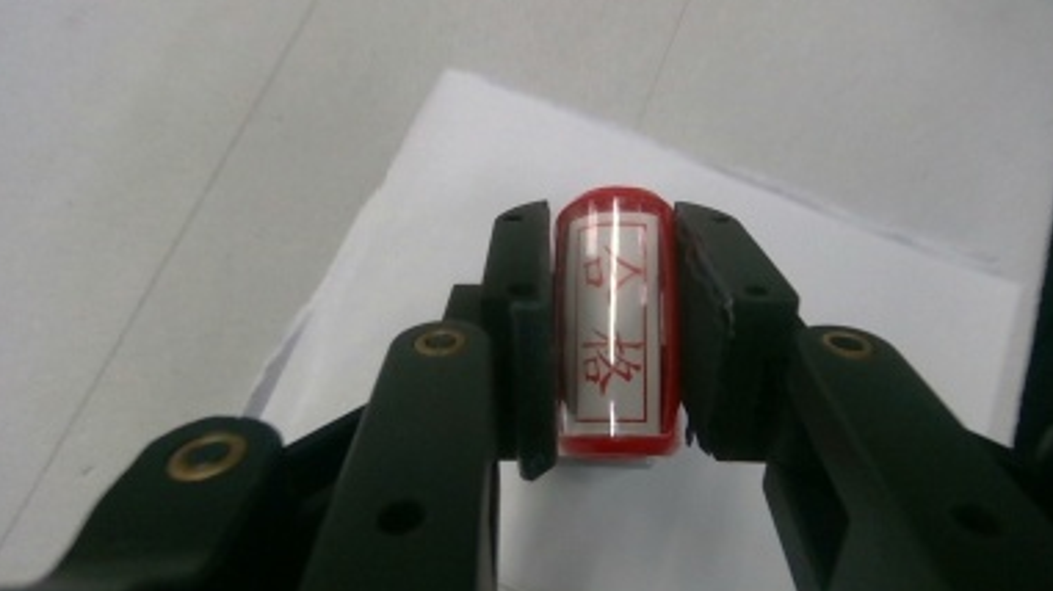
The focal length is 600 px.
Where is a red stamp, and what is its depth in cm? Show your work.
Position in the image: (614, 318)
Edge pixels: (617, 186), (617, 459)
Span in the image = 459 - 186 = 273 px
True span ≈ 4.8 cm
Distance from the camera = focal length * true span / span in the image = 600 * 4.8 / 273 = 10.5 cm
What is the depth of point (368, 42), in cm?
15.5
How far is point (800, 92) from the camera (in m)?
0.158
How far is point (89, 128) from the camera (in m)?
0.146
